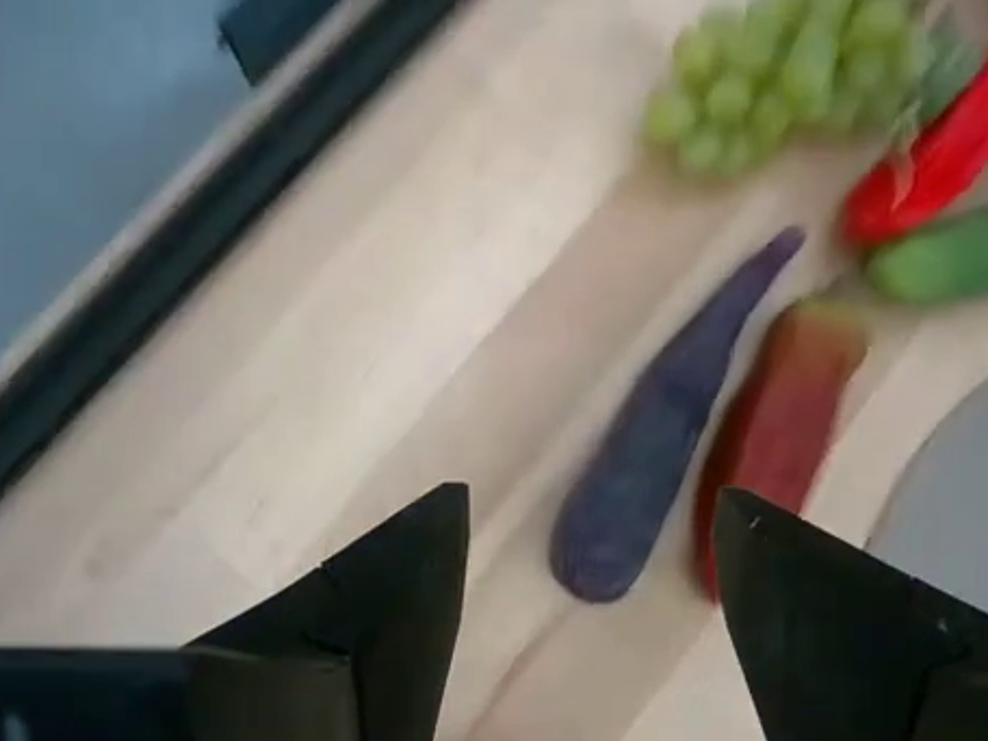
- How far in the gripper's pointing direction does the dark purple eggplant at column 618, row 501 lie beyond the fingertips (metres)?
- 0.122 m
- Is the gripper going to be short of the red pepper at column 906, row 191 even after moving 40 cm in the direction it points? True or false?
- false
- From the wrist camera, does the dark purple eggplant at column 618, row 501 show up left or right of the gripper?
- right
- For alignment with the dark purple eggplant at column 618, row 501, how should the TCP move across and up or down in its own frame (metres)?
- 0.020 m to the right and 0.064 m down
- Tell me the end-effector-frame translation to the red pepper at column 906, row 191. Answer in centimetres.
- 13.9 cm to the right, 3.6 cm up and 19.4 cm forward
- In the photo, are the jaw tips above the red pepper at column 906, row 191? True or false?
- false
